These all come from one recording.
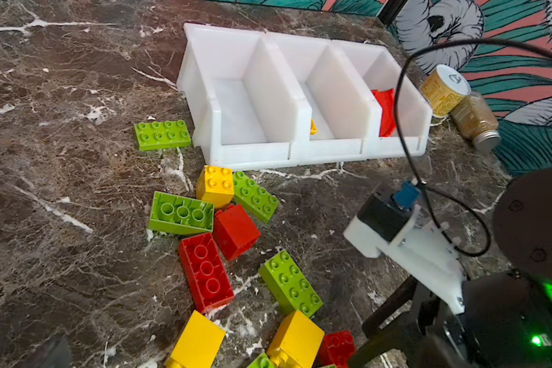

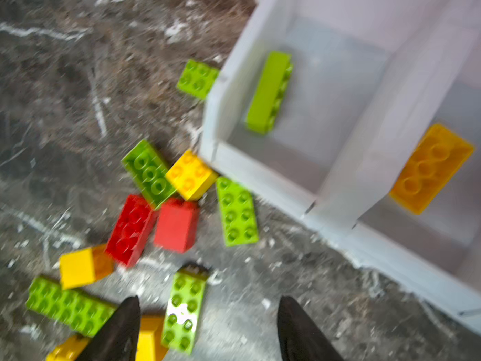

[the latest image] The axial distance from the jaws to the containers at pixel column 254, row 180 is 4.5 inches.
